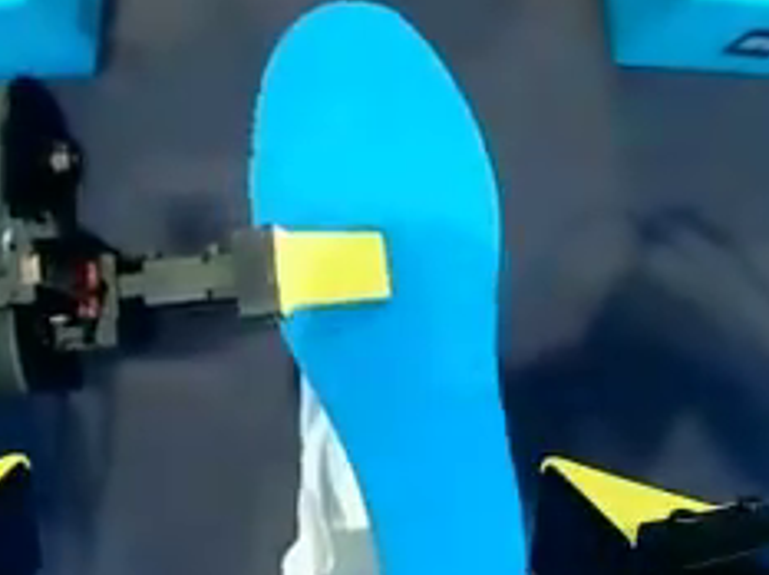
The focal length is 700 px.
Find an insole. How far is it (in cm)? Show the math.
Position in the image: (367, 140)
Opposite edges: (295, 355), (497, 305)
Apparent span = √((497 - 295)² + (355 - 305)²) = 208 px
Actual span ≈ 7.1 cm
Distance from the camera = focal length · actual span / apparent span = 700 · 7.1 / 208 = 23.9 cm
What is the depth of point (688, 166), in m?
0.487
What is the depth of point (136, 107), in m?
0.517
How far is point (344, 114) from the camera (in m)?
0.247
